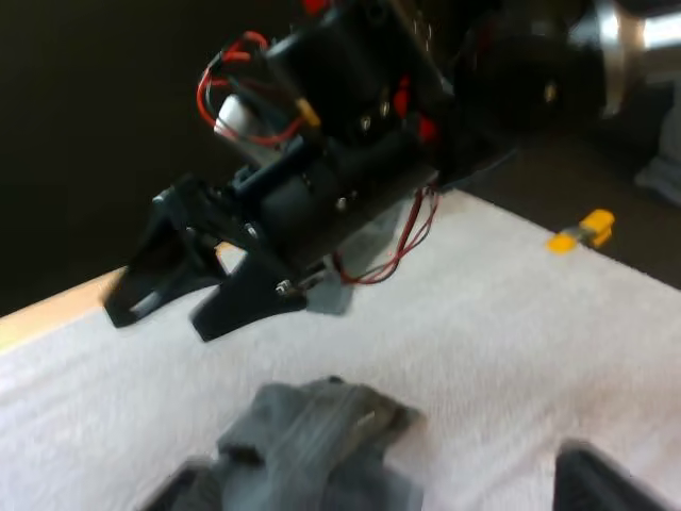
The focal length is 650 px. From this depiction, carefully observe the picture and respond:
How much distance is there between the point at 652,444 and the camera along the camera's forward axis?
54.6 cm

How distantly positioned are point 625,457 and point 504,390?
11.0 centimetres

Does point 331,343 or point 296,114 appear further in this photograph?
point 331,343

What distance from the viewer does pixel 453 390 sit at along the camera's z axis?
23.09 inches

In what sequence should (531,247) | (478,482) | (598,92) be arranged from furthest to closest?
(531,247), (478,482), (598,92)

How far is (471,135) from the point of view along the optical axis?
1.166 feet

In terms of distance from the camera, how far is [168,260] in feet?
1.148

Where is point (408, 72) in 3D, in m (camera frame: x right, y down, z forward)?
(0.028, -0.100, 0.335)

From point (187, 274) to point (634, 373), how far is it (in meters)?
0.449

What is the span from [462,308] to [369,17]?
409 mm

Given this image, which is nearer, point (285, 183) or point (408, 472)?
point (285, 183)

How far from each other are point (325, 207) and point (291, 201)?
19mm

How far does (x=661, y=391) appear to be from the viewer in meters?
0.593

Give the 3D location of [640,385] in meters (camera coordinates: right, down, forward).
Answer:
(0.261, 0.109, 0.597)

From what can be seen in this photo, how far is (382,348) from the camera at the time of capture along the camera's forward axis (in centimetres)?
62.9

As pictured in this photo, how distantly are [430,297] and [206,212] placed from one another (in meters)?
0.400

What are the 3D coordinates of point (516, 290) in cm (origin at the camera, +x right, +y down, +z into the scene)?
(17.6, 2.5, 70.5)

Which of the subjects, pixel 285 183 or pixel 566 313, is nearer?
pixel 285 183

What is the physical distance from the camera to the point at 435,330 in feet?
2.139

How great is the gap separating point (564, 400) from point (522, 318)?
0.358 ft

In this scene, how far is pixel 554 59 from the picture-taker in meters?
0.324

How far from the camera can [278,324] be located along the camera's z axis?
0.656m

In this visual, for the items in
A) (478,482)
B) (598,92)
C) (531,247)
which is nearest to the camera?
(598,92)
